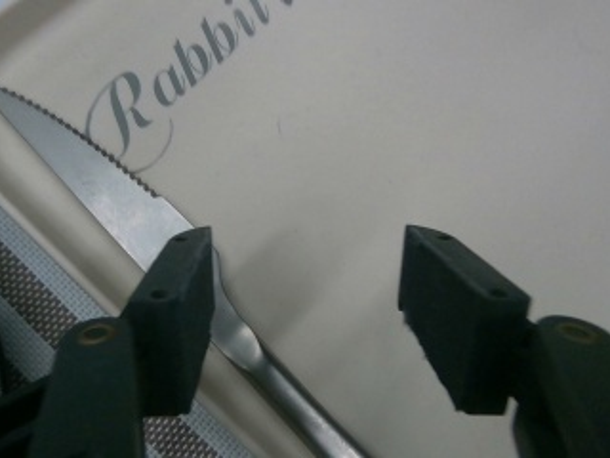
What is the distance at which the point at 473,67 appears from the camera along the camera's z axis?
16.7 centimetres

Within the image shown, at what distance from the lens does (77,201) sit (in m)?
0.13

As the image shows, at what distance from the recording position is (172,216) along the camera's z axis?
134mm

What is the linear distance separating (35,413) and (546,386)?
3.00 inches

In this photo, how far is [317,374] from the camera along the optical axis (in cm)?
13.3

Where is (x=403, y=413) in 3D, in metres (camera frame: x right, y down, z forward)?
(0.032, 0.060, 0.136)

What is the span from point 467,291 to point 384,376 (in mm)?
72

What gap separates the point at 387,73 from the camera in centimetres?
16.0

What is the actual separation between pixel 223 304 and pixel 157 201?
0.04 meters

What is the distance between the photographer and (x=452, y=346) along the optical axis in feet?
0.26

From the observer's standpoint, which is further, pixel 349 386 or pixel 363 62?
pixel 363 62

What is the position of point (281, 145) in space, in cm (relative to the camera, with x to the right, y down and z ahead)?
(-0.9, -2.9, 14.6)

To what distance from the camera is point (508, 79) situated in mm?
169

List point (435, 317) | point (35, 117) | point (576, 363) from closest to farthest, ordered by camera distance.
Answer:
point (576, 363), point (435, 317), point (35, 117)

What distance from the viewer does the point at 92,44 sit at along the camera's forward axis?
14.1 centimetres

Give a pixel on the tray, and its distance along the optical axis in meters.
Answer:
(443, 115), 0.160 meters

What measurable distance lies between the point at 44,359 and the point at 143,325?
8.0 centimetres

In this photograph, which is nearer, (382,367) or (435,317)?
(435,317)
